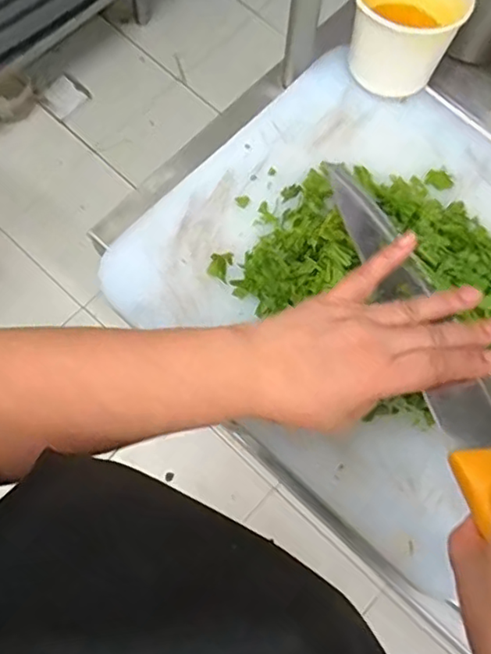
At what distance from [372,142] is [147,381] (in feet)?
1.081

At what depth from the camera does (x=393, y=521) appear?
1.479 feet

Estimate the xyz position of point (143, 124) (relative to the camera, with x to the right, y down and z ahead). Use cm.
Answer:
(-24.7, -48.8, 151.6)

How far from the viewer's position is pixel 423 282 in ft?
1.374

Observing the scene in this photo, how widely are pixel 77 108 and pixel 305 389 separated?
1386 mm

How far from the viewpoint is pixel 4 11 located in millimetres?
1321

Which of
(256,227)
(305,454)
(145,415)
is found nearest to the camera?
(145,415)

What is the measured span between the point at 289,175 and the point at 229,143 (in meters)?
0.061

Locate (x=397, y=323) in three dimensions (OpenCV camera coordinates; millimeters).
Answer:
(94, -2, 383)

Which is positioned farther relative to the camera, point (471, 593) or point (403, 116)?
point (403, 116)

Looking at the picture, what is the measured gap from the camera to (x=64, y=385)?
0.345 metres

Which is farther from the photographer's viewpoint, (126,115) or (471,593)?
(126,115)

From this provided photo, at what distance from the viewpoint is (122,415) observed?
14.02 inches

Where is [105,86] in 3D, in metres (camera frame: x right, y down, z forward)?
(-0.350, -0.600, 1.580)

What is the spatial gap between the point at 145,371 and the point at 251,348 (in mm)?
64

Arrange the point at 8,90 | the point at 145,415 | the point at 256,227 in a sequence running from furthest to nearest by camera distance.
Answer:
the point at 8,90
the point at 256,227
the point at 145,415

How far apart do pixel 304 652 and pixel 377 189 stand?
40.8 cm

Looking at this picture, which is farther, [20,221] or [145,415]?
[20,221]

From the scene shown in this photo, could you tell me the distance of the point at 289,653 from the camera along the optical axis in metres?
0.209

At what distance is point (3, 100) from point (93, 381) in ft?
4.406

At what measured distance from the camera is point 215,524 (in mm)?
308

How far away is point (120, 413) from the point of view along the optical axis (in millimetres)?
355

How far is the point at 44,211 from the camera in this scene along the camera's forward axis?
1490 mm
